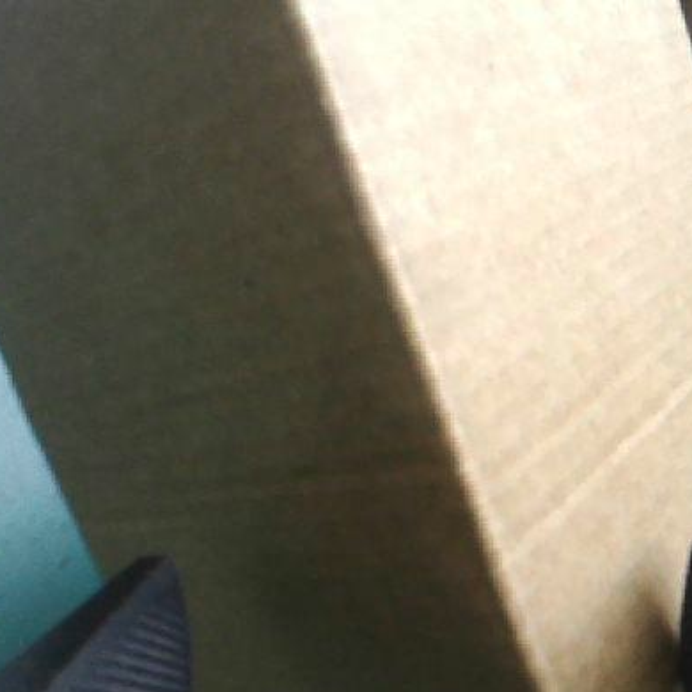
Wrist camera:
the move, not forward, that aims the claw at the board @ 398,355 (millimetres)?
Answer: Left 4 mm, up 42 mm
